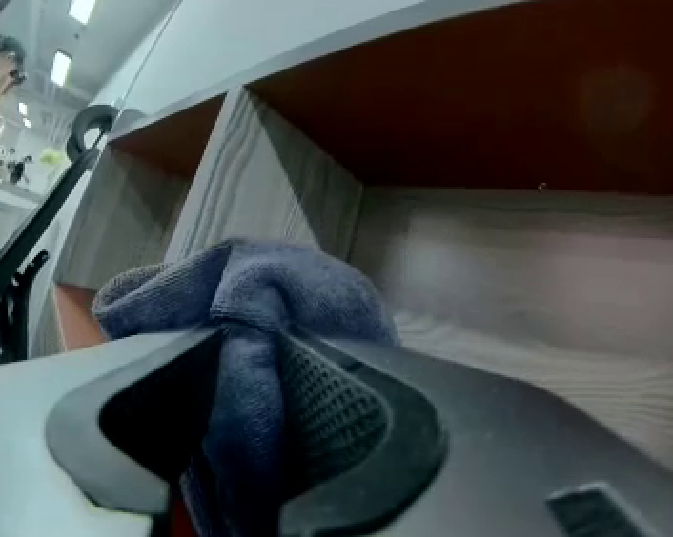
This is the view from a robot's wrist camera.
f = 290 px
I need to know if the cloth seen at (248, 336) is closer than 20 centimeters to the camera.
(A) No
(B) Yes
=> B
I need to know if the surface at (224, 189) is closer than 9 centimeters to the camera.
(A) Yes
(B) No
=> B
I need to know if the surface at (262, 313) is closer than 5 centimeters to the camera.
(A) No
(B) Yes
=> A
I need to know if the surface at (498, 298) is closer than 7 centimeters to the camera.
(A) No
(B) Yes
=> A
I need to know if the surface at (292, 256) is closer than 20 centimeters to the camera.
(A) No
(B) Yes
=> B
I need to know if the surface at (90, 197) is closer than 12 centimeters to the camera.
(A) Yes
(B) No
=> B
